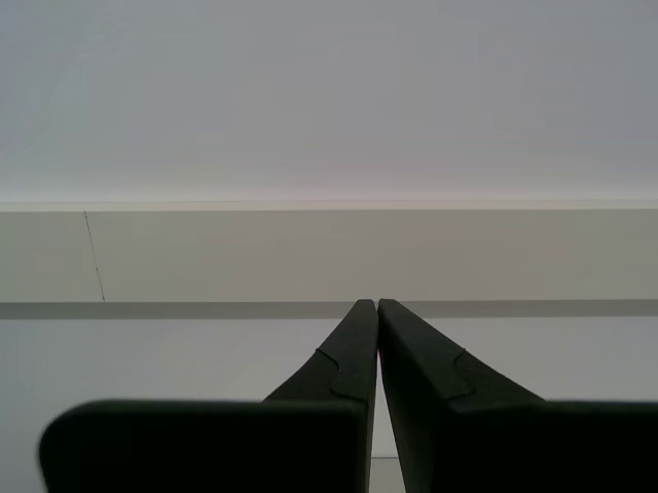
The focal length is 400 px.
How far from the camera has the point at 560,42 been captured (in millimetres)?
418

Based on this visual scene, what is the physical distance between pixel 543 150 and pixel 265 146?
1.036ft

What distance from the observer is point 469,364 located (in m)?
0.068

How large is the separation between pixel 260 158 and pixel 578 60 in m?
0.358

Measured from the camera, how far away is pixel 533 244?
46.8 cm

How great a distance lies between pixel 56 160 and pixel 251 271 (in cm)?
25.6

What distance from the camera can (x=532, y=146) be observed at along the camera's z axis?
1.489 ft

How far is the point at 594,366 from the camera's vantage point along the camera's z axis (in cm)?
54.9

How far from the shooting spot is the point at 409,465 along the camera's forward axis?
0.246ft

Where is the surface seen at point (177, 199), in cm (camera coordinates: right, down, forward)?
(-18.2, -5.7, 47.5)

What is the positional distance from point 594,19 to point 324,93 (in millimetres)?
288

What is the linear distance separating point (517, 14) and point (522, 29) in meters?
0.015

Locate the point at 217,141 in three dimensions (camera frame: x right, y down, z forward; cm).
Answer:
(-12.7, -11.9, 45.1)

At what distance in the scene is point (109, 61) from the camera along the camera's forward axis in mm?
423

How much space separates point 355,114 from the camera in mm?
442

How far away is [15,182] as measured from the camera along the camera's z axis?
1.528ft

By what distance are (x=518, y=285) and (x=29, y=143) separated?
1.948ft

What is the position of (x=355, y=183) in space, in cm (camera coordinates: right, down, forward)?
(2.8, -7.5, 46.8)
